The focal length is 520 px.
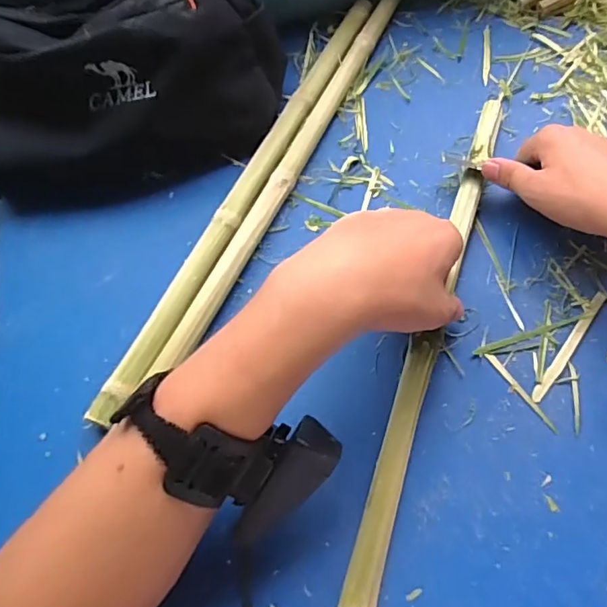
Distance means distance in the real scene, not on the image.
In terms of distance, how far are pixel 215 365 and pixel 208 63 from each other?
11.02 inches

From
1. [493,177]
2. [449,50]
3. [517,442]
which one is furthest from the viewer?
[449,50]

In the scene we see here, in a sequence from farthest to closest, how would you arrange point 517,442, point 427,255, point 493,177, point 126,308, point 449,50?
point 449,50 → point 126,308 → point 493,177 → point 517,442 → point 427,255

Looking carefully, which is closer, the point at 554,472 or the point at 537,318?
the point at 554,472

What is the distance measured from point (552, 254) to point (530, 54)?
0.782 feet

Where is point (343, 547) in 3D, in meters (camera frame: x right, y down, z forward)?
(0.030, 0.149, 0.348)

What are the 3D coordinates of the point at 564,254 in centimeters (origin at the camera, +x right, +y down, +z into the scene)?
(21.4, -3.9, 38.8)

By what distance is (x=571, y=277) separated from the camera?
1.249ft

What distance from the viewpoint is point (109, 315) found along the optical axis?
0.456 meters

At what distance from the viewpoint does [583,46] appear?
0.466m

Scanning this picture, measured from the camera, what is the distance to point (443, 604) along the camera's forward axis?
324 mm

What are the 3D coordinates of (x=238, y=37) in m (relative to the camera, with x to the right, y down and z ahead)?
(-0.051, -0.227, 0.441)

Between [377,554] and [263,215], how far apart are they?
0.265 m

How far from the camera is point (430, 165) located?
1.487 feet

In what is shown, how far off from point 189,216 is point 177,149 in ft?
0.204

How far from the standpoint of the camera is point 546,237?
0.400 meters

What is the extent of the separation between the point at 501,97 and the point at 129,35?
327mm

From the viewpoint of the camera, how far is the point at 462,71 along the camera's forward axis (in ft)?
1.610

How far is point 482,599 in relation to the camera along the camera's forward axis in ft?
1.045

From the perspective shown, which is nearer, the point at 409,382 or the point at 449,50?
the point at 409,382

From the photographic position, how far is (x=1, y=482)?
418mm

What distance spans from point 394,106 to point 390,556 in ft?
1.252

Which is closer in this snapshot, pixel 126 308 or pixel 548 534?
pixel 548 534
